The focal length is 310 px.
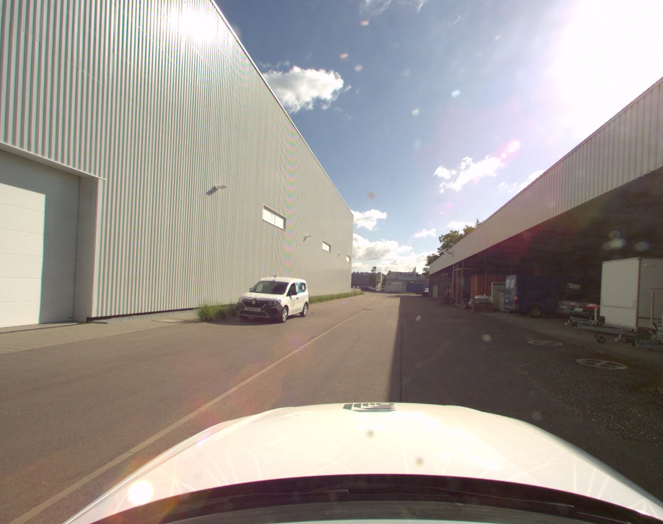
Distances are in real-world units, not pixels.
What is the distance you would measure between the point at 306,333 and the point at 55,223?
7879 mm

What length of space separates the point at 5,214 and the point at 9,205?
0.25 m

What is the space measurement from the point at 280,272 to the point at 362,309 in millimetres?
7153

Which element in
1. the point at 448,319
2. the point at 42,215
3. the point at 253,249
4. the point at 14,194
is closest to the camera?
the point at 14,194

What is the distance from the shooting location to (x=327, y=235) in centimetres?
3980

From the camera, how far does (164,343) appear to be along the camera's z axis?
7.75 metres

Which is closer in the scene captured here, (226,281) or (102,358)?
(102,358)

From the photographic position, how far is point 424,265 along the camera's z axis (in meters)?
65.9

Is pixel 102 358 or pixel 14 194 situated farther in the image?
pixel 14 194

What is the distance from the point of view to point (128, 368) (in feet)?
18.9

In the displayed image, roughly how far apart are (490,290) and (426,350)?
18339 mm

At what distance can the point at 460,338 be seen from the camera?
9.08 m

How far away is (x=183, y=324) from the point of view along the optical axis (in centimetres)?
1086

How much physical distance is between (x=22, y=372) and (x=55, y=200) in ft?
21.8

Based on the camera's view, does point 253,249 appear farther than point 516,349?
Yes

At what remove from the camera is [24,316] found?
929 centimetres

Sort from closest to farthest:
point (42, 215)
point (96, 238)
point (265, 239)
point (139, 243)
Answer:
point (42, 215) < point (96, 238) < point (139, 243) < point (265, 239)

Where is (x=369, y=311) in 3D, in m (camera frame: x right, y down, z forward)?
(2.65, 3.25, 20.58)

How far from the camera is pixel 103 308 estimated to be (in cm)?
1073

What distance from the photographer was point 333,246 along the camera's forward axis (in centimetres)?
4309

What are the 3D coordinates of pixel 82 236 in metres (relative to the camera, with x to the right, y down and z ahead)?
(-7.54, -0.73, 10.64)

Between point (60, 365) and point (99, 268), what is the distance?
224 inches

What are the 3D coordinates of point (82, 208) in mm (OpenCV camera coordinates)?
(-7535, -1579, 10694)
